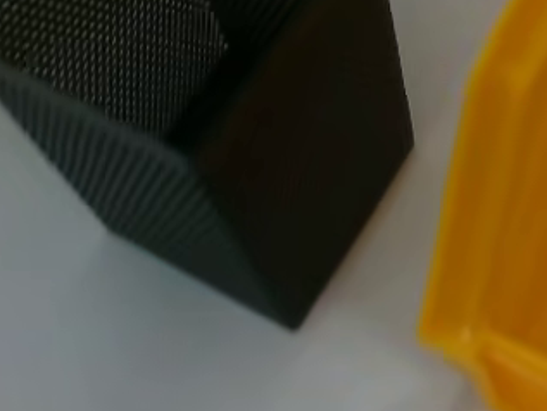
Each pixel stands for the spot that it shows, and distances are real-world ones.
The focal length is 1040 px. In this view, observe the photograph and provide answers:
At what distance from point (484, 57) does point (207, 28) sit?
0.471 feet

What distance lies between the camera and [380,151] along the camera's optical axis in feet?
0.970

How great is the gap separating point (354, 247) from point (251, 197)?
0.074 m

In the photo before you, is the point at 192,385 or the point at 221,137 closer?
the point at 221,137

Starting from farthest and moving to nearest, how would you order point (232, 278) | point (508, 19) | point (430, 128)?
point (430, 128), point (232, 278), point (508, 19)

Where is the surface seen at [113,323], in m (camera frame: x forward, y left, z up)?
(0.313, 0.047, -0.035)

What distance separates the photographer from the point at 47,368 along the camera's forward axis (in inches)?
12.24

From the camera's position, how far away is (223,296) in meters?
0.308

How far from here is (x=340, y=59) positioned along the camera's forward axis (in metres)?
0.247

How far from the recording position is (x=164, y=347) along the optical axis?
0.306m

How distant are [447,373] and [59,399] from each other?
0.364ft

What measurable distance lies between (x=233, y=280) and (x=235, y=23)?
81 mm

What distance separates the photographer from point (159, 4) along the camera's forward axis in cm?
29.5

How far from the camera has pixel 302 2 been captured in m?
0.221

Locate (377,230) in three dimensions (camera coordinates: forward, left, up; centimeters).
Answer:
(30.8, -3.1, -0.7)

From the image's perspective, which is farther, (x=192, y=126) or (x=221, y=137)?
(x=192, y=126)

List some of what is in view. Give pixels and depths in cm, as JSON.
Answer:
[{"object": "pen holder", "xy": [194, 57], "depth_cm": 32.1}]

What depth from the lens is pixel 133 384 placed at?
30.3 centimetres
